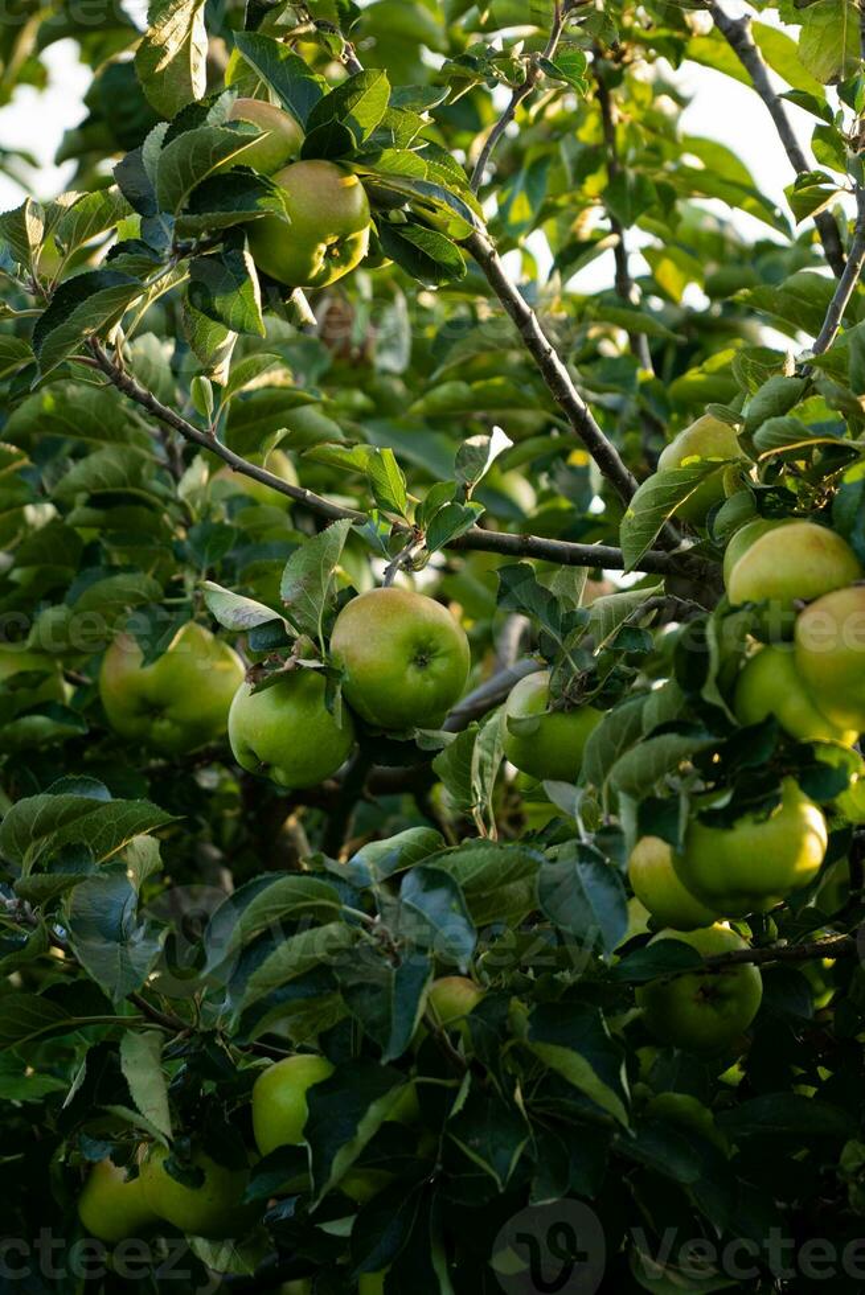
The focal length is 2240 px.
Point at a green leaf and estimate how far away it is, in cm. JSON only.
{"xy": [314, 578], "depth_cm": 112.5}
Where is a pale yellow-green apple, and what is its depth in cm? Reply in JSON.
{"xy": [754, 855], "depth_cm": 94.8}
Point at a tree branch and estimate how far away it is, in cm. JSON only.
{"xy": [333, 513], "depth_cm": 116.5}
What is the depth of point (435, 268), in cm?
116.6
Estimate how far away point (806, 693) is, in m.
0.96
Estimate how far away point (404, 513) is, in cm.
118.3
